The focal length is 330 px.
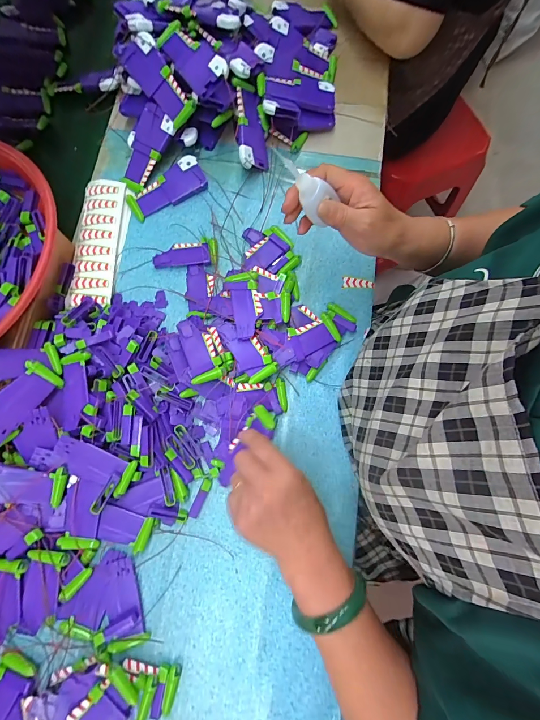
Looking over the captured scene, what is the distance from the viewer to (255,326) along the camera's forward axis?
416 mm

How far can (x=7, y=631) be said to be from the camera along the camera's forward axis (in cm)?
35.0

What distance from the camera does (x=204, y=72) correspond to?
0.429m

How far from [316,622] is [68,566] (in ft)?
0.898

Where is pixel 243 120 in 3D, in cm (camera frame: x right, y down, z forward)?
(-3.8, -34.4, 46.8)

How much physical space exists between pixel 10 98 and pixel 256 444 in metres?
0.681

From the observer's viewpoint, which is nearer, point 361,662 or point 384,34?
point 361,662

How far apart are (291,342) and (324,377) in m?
0.065

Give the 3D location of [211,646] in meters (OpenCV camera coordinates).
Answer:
(-0.064, 0.317, 0.361)

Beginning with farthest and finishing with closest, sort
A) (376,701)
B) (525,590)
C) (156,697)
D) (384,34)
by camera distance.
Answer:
(384,34), (156,697), (376,701), (525,590)

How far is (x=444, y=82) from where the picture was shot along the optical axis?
0.628m

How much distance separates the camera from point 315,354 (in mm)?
421

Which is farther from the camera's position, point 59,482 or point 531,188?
point 531,188

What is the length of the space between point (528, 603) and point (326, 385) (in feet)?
0.900

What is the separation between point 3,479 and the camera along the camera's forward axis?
340 millimetres

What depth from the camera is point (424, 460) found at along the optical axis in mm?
231

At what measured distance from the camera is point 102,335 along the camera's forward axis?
40.0cm

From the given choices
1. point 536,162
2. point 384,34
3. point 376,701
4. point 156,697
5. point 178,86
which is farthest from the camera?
point 536,162

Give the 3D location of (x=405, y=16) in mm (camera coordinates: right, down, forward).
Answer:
(189, -481, 457)

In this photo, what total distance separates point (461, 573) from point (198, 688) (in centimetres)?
32.1

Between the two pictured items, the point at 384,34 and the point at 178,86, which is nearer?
the point at 178,86

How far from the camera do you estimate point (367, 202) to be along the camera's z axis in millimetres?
322

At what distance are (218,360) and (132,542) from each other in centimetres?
22.8
